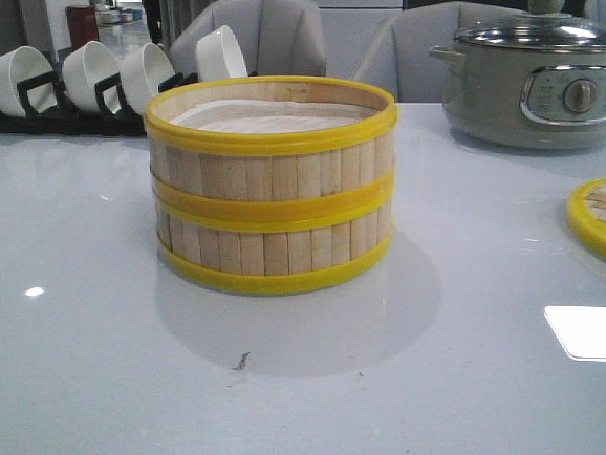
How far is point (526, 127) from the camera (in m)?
0.66
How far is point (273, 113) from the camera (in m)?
0.55
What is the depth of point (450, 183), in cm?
60.8
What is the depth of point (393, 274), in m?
0.43
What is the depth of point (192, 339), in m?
0.36
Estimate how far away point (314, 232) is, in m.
0.39
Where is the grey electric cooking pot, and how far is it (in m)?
(497, 96), 0.668 m
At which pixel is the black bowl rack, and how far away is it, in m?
(42, 108), 0.853 m
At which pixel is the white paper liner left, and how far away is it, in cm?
(238, 114), 54.1 cm
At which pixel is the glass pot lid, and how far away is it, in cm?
(545, 24), 69.7 cm
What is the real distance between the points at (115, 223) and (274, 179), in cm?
23.2
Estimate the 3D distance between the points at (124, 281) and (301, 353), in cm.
17.2
